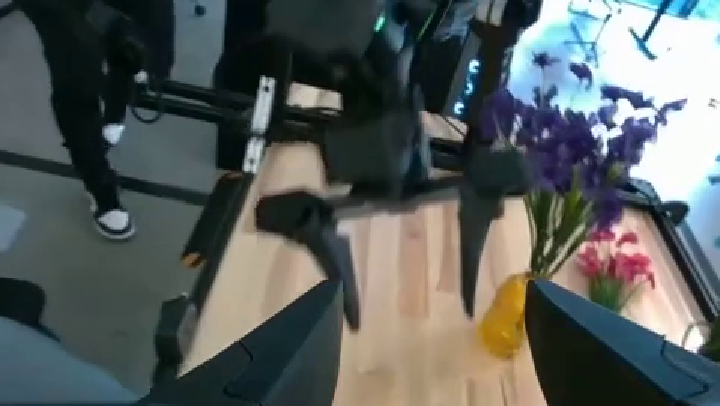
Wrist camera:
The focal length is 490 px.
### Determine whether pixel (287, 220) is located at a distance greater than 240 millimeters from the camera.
yes

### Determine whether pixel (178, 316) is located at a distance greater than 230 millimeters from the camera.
yes

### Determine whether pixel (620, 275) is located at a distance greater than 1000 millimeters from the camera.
no

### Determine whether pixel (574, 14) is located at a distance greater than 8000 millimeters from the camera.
no

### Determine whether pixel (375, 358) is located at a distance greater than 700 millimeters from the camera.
no

